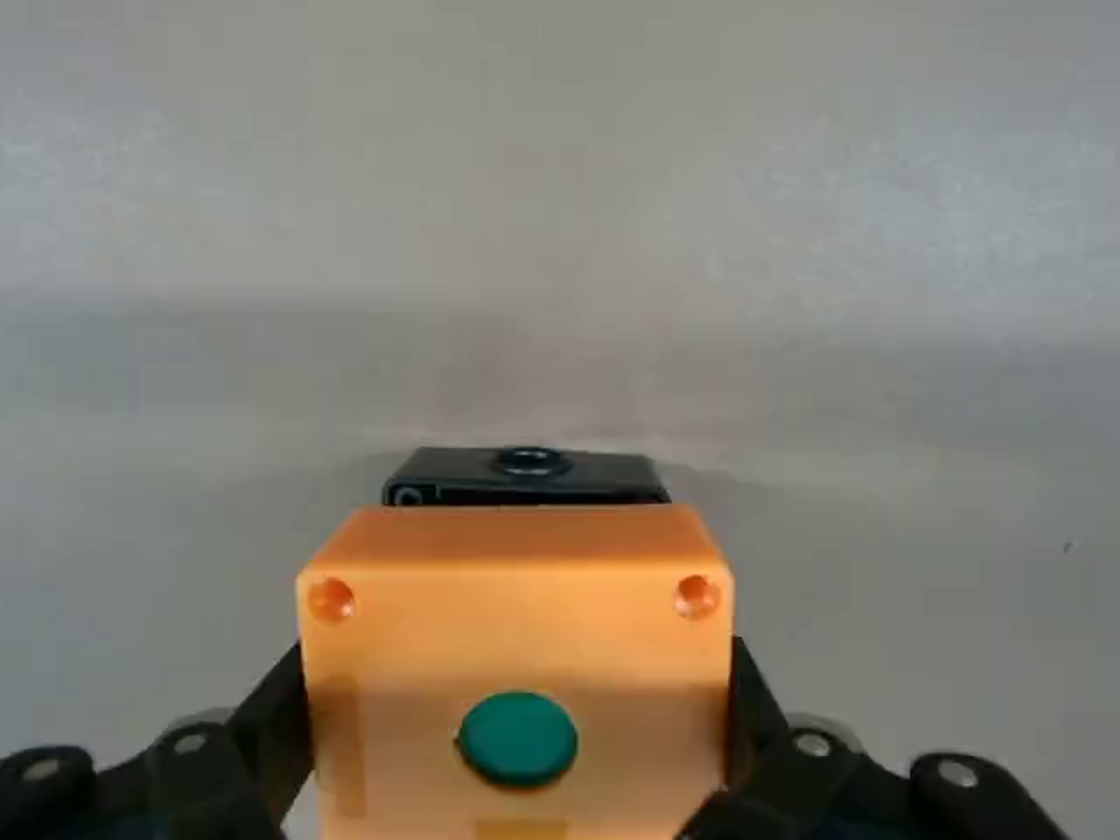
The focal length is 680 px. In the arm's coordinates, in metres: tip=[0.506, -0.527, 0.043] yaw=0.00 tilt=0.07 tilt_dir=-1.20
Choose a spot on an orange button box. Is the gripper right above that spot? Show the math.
Orange button box: at (517, 613)
Going straight down, the gripper lands at: (527, 649)
Error right in the picture: about 0.000 m
Error up in the picture: about 0.026 m
Picture right, in the arm's axes = (cos(yaw), sin(yaw)) = (cos(0.00), sin(0.00)) = (1.000, 0.000)
Picture up, in the arm's axes = (-sin(yaw), cos(yaw)) = (0.000, 1.000)
Move = error right * picture right + error up * picture up = 0.000 * (1.000, 0.000) + 0.026 * (0.000, 1.000) = (0.000, 0.026) m
New position = tip + move = (0.506, -0.527) + (0.000, 0.026) = (0.506, -0.501) m
Length of the move = sqrt(0.000^2 + 0.026^2) = 0.026 m
Lined up (within 0.02 m)? 0.026 >= 0.02, so no
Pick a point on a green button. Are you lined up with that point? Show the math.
Green button: at (517, 741)
Going straight down, the gripper lands at: (527, 649)
Error right in the picture: about -0.001 m
Error up in the picture: about 0.002 m
Picture right, in the arm's axes = (cos(yaw), sin(yaw)) = (cos(0.00), sin(0.00)) = (1.000, 0.000)
Picture up, in the arm's axes = (-sin(yaw), cos(yaw)) = (0.000, 1.000)
Move = error right * picture right + error up * picture up = -0.001 * (1.000, 0.000) + 0.002 * (0.000, 1.000) = (-0.001, 0.002) m
New position = tip + move = (0.506, -0.527) + (-0.001, 0.002) = (0.505, -0.525) m
Length of the move = sqrt((-0.001)^2 + 0.002^2) = 0.002 m
Lined up (within 0.02 m)? 0.002 < 0.02, so yes
